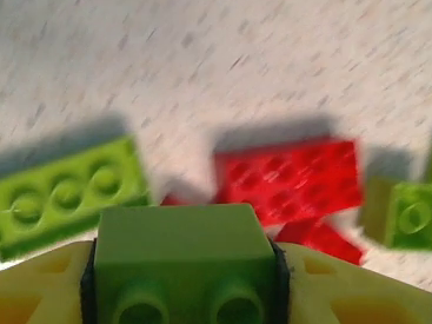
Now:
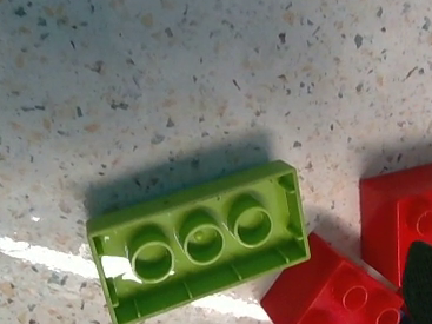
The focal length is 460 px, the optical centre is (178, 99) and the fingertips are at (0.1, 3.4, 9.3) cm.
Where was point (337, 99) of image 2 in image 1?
[174, 88]
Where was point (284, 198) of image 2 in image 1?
[130, 160]
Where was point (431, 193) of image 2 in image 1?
[253, 160]
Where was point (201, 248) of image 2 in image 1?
[69, 204]
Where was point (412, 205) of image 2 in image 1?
[236, 168]
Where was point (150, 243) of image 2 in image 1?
[25, 198]
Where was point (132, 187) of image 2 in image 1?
[13, 160]
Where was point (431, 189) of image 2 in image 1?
[253, 156]
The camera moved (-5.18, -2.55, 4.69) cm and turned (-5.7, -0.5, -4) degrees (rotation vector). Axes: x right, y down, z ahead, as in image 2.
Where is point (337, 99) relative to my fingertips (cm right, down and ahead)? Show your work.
Match in image 1: (174, 88)
Lens distortion: small
Corrected for the turn = (174, 88) rotated by (5.7, 0.5, 4) degrees = (180, 42)
Disparity in x = 180 - 337 = -157 px
Pixels from centre = 180 - 178 = 2 px
Depth = (focal length * move right - pixels from centre * move ahead) / disparity = (460 * (-5.18) - 2 * 4.69) / (-157) = (-2382.8 - 9.38) / (-157) = -2392.18 / (-157) = 15.2 cm
Right of the camera = (x - centre x) * depth / focal length = (337 - 178) * 15.2 / 460 = 5.3 cm
Down from the camera = (y - centre y) * depth / focal length = (99 - 99) * 15.2 / 460 = 0.0 cm
From the fingertips = (right, down, depth) - fingertips = (5.3, 0.0, 15.2) - (0.1, 3.4, 9.3) = (5.2, -3.4, 5.9) cm
Would the fingertips close on that exact spot? no
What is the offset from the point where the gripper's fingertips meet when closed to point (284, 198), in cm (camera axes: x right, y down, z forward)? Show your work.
Match in image 1: (130, 160)
Lens distortion: small
Corrected for the turn = (130, 160) rotated by (5.7, 0.5, 4) degrees = (132, 111)
Disparity in x = 132 - 284 = -152 px
Pixels from centre = 132 - 178 = -46 px
Depth = (focal length * move right - pixels from centre * move ahead) / disparity = (460 * (-5.18) - (-46) * 4.69) / (-152) = (-2382.8 - (-215.74)) / (-152) = -2167.06 / (-152) = 14.3 cm
Right of the camera = (x - centre x) * depth / focal length = (284 - 178) * 14.3 / 460 = 3.3 cm
Down from the camera = (y - centre y) * depth / focal length = (198 - 99) * 14.3 / 460 = 3.1 cm
From the fingertips = (right, down, depth) - fingertips = (3.3, 3.1, 14.3) - (0.1, 3.4, 9.3) = (3.2, -0.3, 5.0) cm
Would the fingertips close on that exact spot? no
